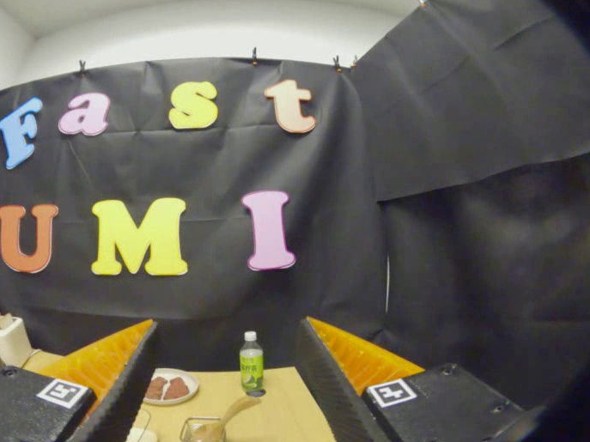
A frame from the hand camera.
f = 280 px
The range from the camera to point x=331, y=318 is 97 cm.
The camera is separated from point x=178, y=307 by 83 cm.
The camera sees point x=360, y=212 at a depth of 103 cm.
